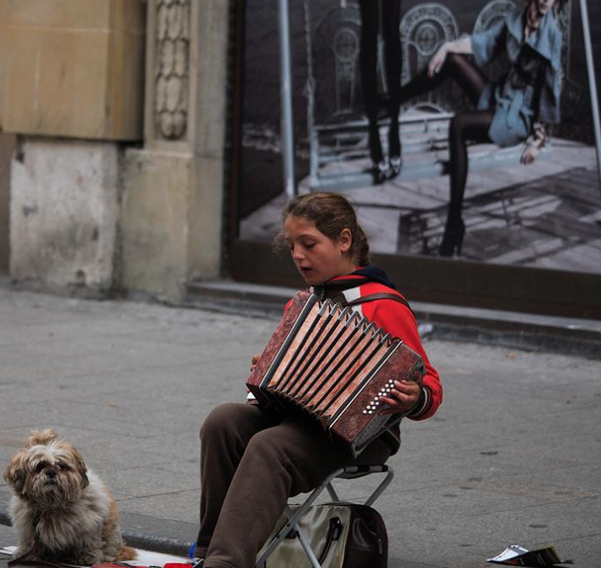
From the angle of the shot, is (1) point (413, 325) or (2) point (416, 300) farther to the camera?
(2) point (416, 300)

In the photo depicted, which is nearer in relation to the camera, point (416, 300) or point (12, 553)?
point (12, 553)

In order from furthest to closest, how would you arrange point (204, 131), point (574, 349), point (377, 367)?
point (204, 131)
point (574, 349)
point (377, 367)

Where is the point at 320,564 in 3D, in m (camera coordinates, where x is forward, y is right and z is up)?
(8.48, 0.07, -0.98)

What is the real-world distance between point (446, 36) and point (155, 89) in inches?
122

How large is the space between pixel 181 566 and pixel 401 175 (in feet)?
35.3

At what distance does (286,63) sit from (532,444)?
25.9ft

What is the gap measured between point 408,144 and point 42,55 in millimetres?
3747

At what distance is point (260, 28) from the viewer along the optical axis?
20176 millimetres

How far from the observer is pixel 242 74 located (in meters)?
20.5

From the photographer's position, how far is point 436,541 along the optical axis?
378 inches

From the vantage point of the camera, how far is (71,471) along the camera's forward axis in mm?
8699

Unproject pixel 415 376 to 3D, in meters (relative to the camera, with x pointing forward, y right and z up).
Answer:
(8.12, 0.39, -0.31)

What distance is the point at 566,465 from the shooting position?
1186cm

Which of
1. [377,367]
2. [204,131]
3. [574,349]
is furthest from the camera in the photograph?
[204,131]

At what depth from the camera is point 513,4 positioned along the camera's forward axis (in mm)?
17836

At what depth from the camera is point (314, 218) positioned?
8.60m

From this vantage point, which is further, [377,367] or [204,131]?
[204,131]

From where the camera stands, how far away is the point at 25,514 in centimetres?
896

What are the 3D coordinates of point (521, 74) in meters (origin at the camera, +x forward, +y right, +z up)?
(17.90, 1.64, 1.55)

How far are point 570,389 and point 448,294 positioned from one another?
11.5ft

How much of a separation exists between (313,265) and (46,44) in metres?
12.5

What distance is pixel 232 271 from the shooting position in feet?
68.3
